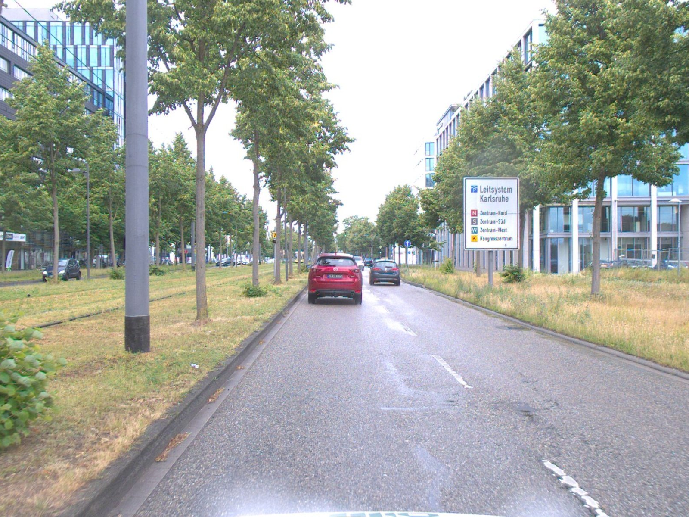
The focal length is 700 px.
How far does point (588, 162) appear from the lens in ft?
76.7

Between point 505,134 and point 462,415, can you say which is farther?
point 505,134

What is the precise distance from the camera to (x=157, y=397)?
6694mm

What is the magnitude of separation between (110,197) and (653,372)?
1552 inches

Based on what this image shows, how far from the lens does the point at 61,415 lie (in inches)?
228

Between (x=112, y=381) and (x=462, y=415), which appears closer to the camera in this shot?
(x=462, y=415)

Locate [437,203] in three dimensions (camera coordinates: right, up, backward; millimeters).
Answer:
(7174, 4005, -53786)

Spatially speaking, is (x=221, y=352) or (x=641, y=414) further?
(x=221, y=352)

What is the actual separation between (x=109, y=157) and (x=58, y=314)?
1116 inches

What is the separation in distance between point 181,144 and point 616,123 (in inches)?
1904

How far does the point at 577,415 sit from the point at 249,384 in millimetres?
3841

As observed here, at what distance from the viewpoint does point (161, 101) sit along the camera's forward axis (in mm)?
12762

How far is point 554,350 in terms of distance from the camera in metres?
12.2

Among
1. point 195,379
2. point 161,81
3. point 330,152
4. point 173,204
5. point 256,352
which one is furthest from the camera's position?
point 173,204

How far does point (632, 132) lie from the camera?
21.7m

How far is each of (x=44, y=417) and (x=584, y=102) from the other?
2151 cm

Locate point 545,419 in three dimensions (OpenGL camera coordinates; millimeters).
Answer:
(1952, -1491, -6755)

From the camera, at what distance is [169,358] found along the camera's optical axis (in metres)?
9.41

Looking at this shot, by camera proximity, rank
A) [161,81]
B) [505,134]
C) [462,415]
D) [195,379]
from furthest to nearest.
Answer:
[505,134] → [161,81] → [195,379] → [462,415]

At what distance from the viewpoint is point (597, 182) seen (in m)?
24.1

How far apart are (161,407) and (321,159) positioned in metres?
28.0

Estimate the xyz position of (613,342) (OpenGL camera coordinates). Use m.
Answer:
(4.81, -1.43, -12.41)

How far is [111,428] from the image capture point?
17.7ft
